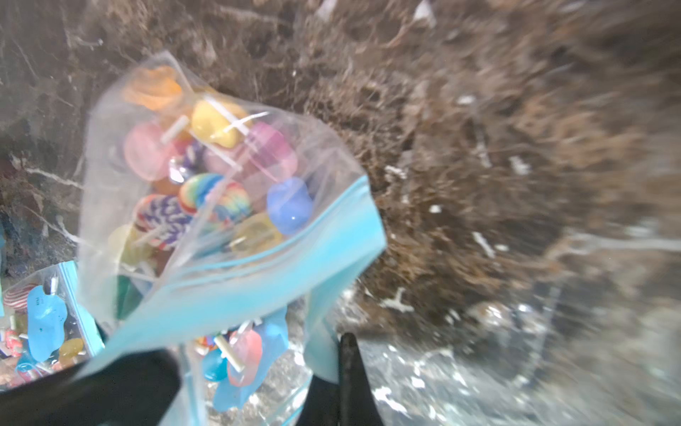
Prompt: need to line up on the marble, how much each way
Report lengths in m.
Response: right 0.053, then up 0.081

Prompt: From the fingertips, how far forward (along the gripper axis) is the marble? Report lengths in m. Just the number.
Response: 0.022

